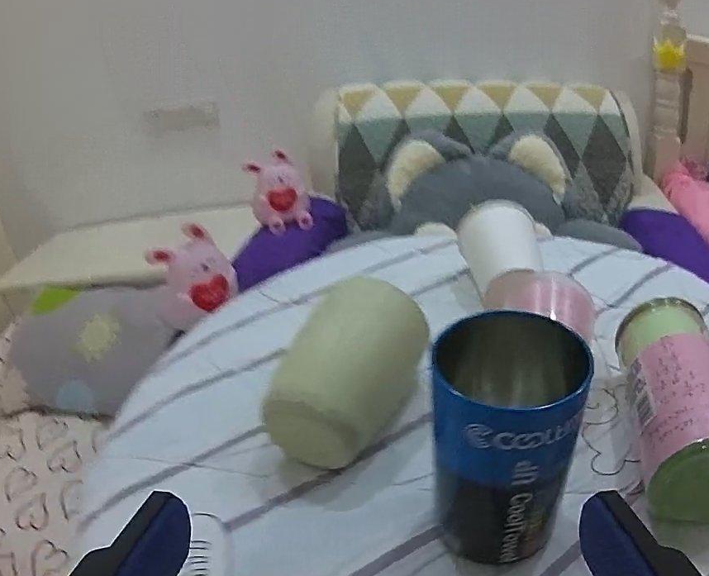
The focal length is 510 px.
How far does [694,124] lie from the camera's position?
3.412ft

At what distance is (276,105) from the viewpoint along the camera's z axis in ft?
4.253

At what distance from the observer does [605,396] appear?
12.02 inches

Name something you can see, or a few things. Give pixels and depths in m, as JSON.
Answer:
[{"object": "pale green cup", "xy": [346, 379], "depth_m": 0.271}]

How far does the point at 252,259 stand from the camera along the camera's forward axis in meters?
0.901

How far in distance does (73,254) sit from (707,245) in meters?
1.642

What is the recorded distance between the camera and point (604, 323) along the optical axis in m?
0.373

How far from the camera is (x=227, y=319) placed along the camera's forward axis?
1.461 ft

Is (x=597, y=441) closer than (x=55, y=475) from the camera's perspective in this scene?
Yes

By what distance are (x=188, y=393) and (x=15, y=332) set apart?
3.618 ft

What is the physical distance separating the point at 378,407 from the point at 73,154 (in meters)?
1.604

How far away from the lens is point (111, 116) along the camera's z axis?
4.534 feet

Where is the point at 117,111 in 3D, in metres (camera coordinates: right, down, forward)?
(-0.718, -0.552, 1.372)

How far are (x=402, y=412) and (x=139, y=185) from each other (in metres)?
1.442

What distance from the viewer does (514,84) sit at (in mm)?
1095

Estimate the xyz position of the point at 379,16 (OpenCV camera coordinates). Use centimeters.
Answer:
(5.2, -66.9, 112.1)

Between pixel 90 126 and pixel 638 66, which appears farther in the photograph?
pixel 90 126

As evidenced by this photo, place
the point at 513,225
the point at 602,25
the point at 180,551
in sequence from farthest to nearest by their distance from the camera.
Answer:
the point at 602,25, the point at 513,225, the point at 180,551
